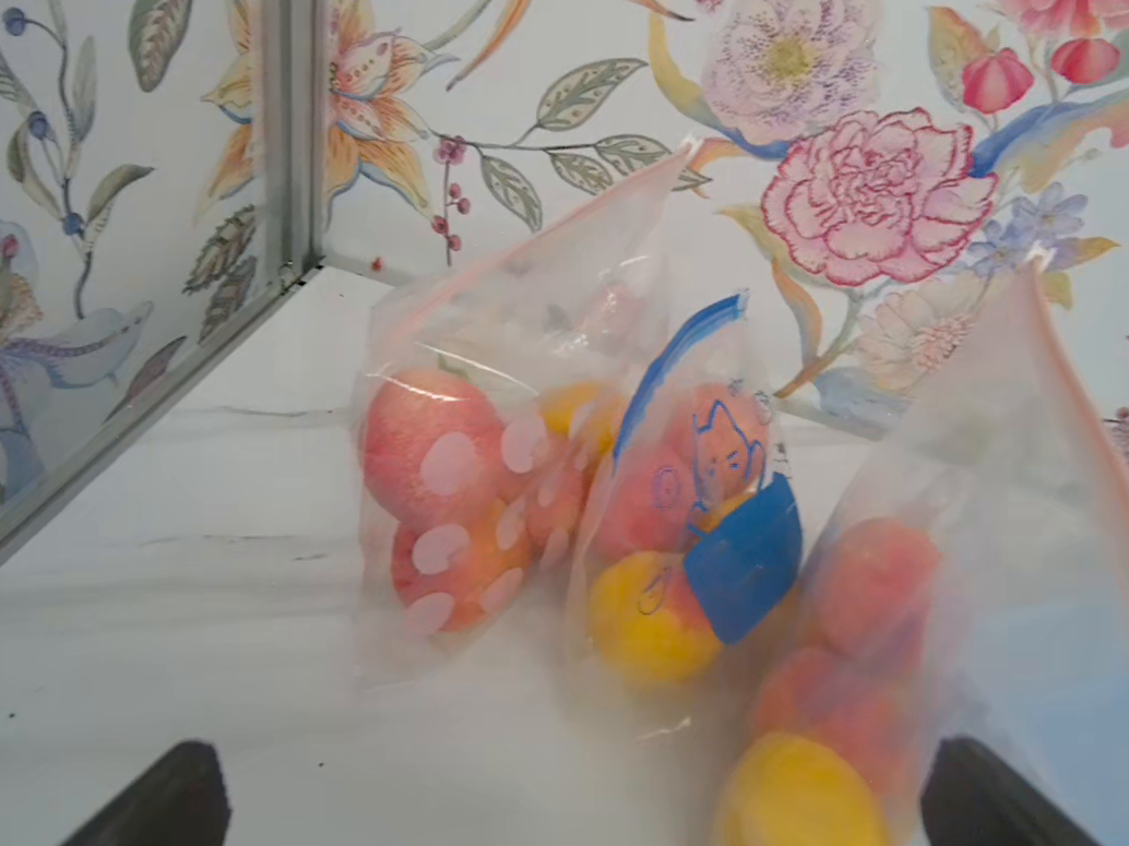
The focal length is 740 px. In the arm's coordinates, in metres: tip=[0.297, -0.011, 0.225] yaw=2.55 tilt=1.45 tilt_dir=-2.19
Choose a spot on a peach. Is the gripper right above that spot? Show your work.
Peach: at (874, 576)
Going straight down, the gripper lands: below the picture
Gap right in the picture ≈ 0.152 m
Gap up in the picture ≈ 0.161 m
Picture right, in the arm's axes = (cos(yaw), sin(yaw)) = (cos(2.55), sin(2.55)) = (-0.830, 0.558)
Picture up, in the arm's axes = (-sin(yaw), cos(yaw)) = (-0.558, -0.830)
Move = gap right * picture right + gap up * picture up = 0.152 * (-0.830, 0.558) + 0.161 * (-0.558, -0.830) = (-0.216, -0.049) m
Target = tip + move = (0.297, -0.011) + (-0.216, -0.049) = (0.081, -0.060) m
Length of the move = sqrt((-0.216)^2 + (-0.049)^2) = 0.221 m
Lined up (within 0.02 m)? 0.221 >= 0.02, so no
